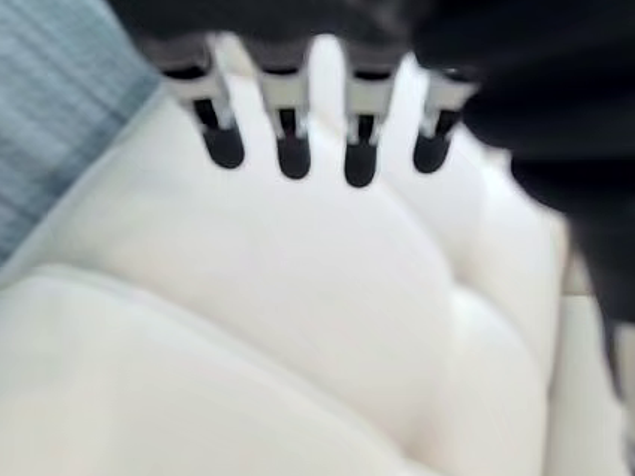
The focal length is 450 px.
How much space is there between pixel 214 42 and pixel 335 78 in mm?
309

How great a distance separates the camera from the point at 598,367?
0.606 meters

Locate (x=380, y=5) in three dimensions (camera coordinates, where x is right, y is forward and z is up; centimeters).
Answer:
(0.8, 5.9, 3.0)

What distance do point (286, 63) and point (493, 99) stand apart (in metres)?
0.053

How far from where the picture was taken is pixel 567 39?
4.5cm

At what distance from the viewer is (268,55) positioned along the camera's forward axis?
3.56 inches

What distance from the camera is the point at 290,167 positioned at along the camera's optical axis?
0.178 meters

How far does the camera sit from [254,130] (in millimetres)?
317

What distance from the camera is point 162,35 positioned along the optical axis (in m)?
0.084

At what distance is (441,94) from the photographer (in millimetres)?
129

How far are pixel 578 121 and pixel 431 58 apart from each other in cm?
2.0

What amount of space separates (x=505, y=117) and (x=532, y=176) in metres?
0.011

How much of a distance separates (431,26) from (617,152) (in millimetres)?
27

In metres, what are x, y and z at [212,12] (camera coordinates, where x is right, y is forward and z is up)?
(-0.017, 0.077, 0.037)

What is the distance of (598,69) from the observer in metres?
0.046

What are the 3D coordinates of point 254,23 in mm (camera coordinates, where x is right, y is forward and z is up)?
(-10, 77, 35)

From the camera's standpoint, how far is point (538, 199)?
0.219 feet
